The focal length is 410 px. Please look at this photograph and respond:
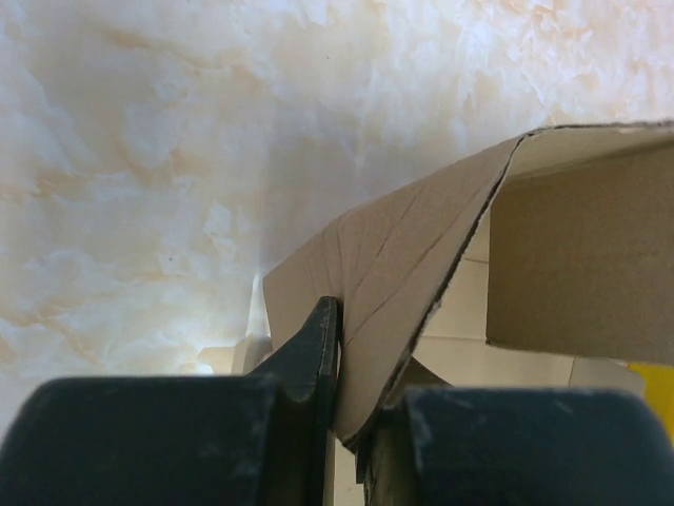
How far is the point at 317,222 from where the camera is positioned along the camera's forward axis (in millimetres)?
243

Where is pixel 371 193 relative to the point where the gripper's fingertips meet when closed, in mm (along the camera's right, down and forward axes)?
(17, -57, 110)

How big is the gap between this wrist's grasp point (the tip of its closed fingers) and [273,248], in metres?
0.094

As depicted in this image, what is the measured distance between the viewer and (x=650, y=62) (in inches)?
15.88

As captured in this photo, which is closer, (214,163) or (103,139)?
(103,139)

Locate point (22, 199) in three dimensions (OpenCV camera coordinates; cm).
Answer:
(-13.6, -2.3, 17.3)

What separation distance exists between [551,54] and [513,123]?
0.072m

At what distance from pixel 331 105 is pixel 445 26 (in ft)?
0.349

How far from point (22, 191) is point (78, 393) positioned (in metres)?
0.184

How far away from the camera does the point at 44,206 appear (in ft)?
0.581

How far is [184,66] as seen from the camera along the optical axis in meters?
0.198

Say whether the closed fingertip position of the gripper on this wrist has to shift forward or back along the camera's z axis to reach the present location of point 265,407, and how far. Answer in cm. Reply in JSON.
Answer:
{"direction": "back", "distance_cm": 11.6}

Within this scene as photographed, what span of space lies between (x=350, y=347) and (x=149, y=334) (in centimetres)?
14.5

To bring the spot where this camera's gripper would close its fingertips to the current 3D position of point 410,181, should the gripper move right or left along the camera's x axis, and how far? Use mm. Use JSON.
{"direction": "right", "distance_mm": 44}

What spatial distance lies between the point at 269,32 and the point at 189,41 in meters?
0.043

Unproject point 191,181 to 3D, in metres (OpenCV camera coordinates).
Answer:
(-0.076, -0.036, 0.206)

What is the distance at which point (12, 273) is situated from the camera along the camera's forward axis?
174 mm

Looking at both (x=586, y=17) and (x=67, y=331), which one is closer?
(x=67, y=331)

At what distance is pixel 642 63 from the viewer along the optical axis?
397mm

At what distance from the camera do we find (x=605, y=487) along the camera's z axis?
29 millimetres

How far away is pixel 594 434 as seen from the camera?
0.101 feet

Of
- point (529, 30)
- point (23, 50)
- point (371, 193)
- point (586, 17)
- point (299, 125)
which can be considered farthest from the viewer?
point (586, 17)

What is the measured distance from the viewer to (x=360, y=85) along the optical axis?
24.6 centimetres

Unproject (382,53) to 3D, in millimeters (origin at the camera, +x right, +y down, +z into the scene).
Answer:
(25, -123, 251)

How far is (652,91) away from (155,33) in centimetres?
46.3

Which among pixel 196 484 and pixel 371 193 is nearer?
pixel 196 484

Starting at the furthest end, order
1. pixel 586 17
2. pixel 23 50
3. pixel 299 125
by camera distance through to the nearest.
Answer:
pixel 586 17 → pixel 299 125 → pixel 23 50
